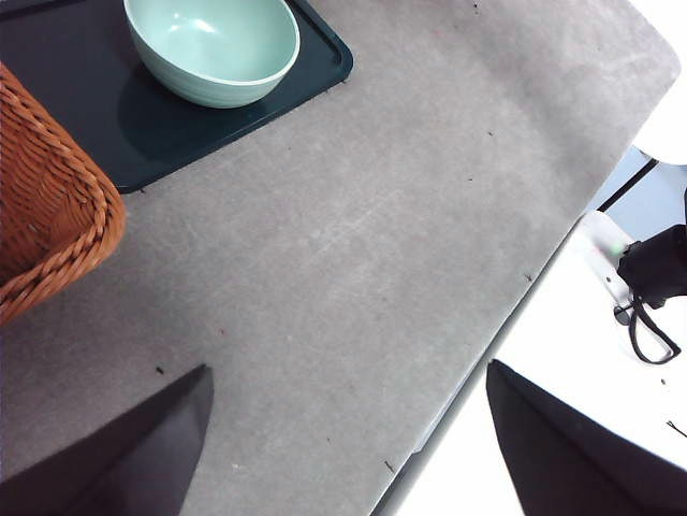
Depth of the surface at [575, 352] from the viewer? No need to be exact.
0.43 m
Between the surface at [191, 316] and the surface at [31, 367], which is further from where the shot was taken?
The surface at [191, 316]
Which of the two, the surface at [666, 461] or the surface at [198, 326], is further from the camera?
The surface at [198, 326]
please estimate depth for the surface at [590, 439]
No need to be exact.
0.08 m
